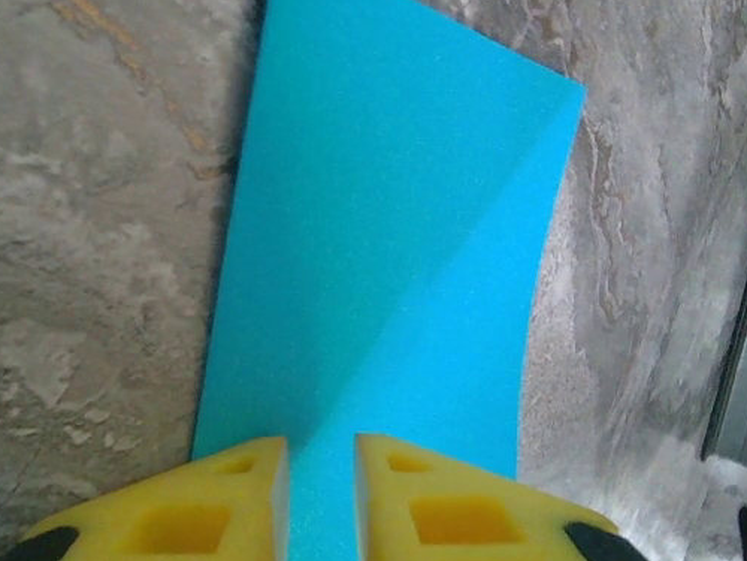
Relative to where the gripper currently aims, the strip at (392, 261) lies 1.3 cm right and 2.6 cm up.
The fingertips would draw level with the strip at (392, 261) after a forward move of 2.2 cm.
